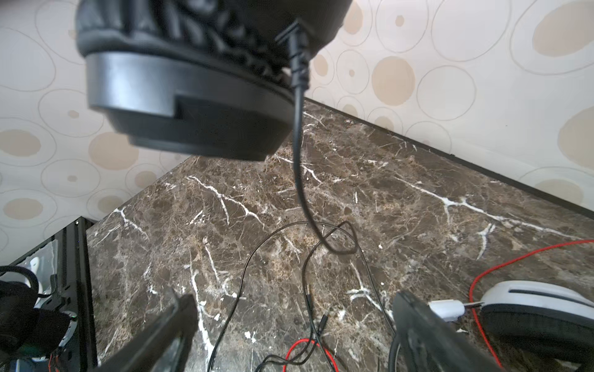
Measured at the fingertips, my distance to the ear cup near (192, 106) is 87 millimetres.
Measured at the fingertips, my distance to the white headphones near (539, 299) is 269 millimetres.
